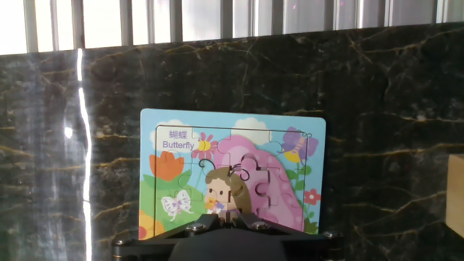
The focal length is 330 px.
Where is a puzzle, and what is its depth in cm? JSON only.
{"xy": [230, 164], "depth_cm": 26.3}
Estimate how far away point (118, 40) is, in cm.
26.2
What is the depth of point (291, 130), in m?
0.258
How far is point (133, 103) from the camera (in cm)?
26.6
